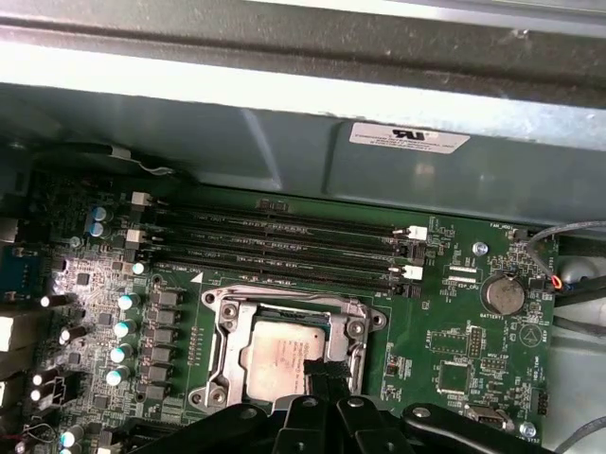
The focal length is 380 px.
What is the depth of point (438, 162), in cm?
12.1
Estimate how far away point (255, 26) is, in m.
0.063
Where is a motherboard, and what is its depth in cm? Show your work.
Location: (187, 297)
Edge pixels: (23, 313), (552, 313)
Apparent size = 552 − 23 = 529 px
Physical size ≈ 28.6 cm
Depth = focal length × physical size / apparent size = 380 × 28.6 / 529 = 20.5 cm
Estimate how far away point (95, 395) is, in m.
0.209
